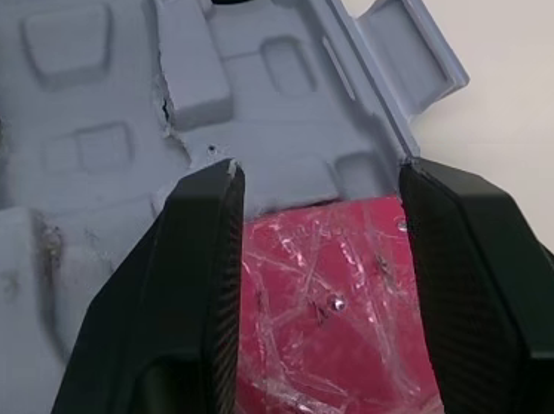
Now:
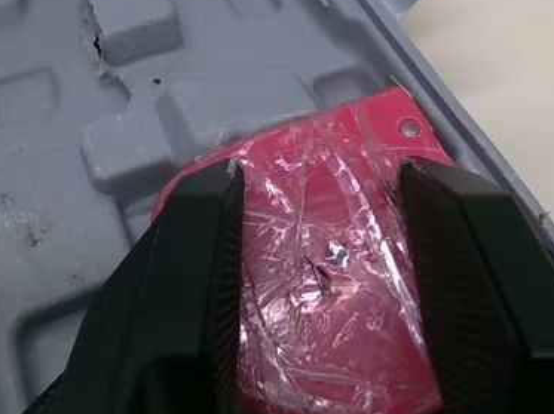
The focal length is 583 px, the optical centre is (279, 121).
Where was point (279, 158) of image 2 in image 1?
[301, 228]
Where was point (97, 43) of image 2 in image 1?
[165, 108]
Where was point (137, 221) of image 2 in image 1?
hidden
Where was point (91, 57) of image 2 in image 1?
[159, 118]
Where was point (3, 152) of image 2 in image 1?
[90, 195]
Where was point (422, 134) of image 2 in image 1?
hidden
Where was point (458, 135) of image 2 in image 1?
hidden
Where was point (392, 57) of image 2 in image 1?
[400, 151]
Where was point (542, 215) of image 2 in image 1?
hidden
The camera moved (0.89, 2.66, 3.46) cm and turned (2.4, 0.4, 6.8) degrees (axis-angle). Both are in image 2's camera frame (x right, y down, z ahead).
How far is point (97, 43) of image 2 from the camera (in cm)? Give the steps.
In image 1: (165, 108)
Lens distortion: small
With the camera's turn undone = (165, 108) rotated by (-2.4, -0.4, -6.8) degrees = (161, 146)
Disparity in y = 146 − 43 = 103 px
Pixels from centre = 146 − 121 = 25 px
Depth = (focal length × move down − pixels from centre × move ahead) / disparity = (583 × 2.66 − 25 × 3.46) / 103 = (1550.78 − 86.5) / 103 = 1464.28 / 103 = 14.2 cm
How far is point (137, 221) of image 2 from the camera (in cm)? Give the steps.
In image 1: hidden, so can't triangulate
Estimated depth ≈ 11.7 cm
